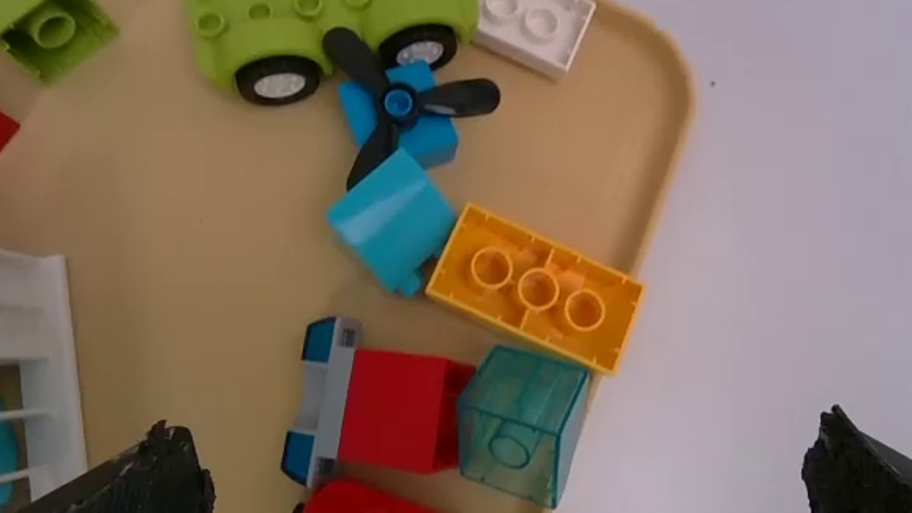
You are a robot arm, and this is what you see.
Relative to the jaws, the side-to-side position of the white rack at pixel (22, 294) is 14.1 cm left.
To be level with the yellow block at pixel (534, 288), the gripper must still advance 10.2 cm.
The gap from the gripper tips to the black propeller is around 13.5 cm.
